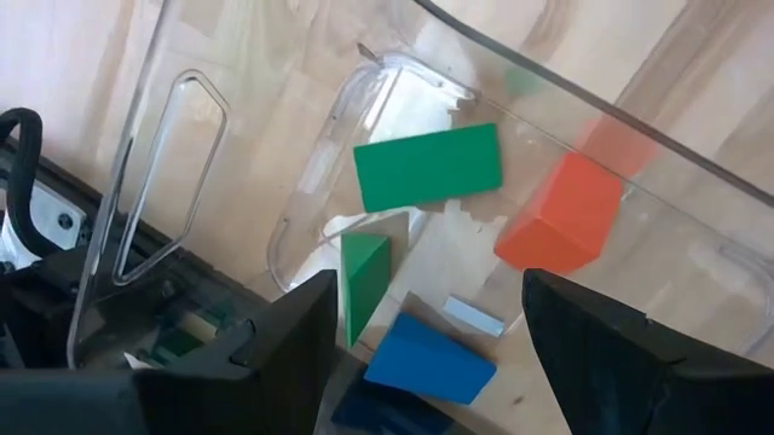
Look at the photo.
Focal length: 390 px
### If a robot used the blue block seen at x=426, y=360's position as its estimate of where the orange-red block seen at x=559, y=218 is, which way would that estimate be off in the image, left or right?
left

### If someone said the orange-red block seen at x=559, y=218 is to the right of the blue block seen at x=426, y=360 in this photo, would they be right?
yes

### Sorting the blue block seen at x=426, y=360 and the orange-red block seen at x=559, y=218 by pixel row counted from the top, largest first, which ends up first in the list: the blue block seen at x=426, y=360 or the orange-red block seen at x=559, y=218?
the blue block

